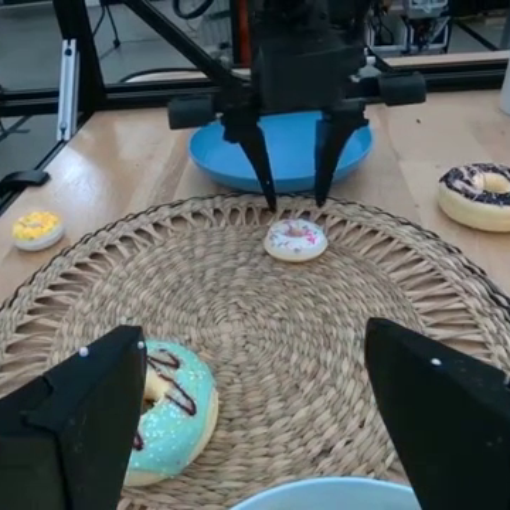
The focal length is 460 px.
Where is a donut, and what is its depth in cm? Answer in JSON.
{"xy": [296, 237], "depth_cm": 35.7}
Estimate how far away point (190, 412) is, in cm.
22.9
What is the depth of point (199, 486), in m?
0.227
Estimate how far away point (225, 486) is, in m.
0.226
